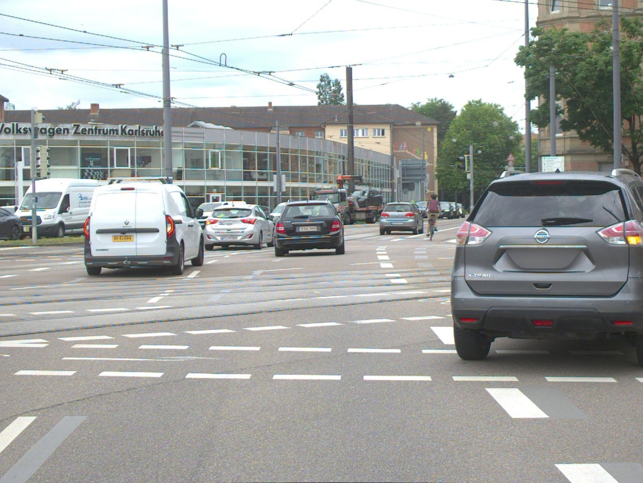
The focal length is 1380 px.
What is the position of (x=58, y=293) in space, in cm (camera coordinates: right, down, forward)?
(-402, 78, 2107)

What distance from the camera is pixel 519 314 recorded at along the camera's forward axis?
11.0 m

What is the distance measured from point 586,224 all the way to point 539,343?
1.10 m

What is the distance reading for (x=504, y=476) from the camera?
751 cm

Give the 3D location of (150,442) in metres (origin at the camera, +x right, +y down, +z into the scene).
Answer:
(-1.03, 1.20, 8.30)

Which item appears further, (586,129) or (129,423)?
(586,129)

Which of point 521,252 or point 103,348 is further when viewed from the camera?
point 103,348

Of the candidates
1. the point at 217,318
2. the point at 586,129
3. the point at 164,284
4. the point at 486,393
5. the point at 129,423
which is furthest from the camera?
the point at 586,129

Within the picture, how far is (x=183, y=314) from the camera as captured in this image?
1625 centimetres

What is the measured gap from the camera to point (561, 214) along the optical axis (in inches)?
517

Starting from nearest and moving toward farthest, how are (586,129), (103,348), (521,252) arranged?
(521,252) → (103,348) → (586,129)

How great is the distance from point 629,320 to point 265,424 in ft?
10.9

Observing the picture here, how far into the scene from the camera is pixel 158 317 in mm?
15814

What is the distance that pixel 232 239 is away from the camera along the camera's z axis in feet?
138

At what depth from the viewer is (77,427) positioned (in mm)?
8887

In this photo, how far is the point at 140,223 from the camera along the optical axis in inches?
990

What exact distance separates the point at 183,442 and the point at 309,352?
4617mm

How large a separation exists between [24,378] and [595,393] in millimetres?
4480

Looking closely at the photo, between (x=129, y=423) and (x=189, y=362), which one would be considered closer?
(x=129, y=423)

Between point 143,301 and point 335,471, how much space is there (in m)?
11.4

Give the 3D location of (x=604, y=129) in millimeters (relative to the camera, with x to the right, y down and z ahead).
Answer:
(14720, -5812, 71512)

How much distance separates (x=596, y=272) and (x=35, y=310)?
8425mm

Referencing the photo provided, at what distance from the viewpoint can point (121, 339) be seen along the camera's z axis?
44.6 feet
